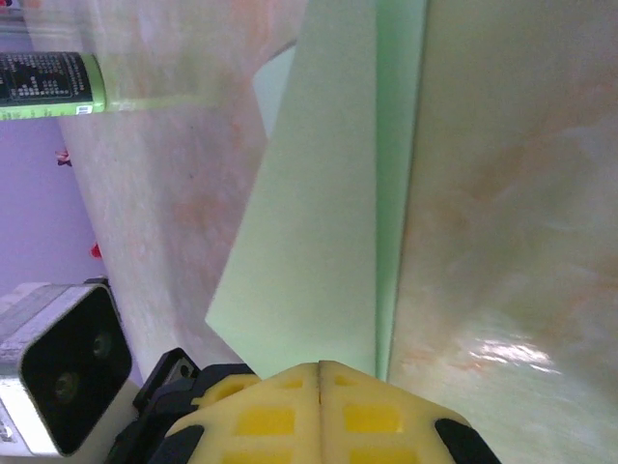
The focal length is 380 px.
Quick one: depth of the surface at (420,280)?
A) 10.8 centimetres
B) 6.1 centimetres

A

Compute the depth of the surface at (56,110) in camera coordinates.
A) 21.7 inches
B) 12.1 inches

B

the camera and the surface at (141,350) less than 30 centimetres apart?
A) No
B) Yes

A

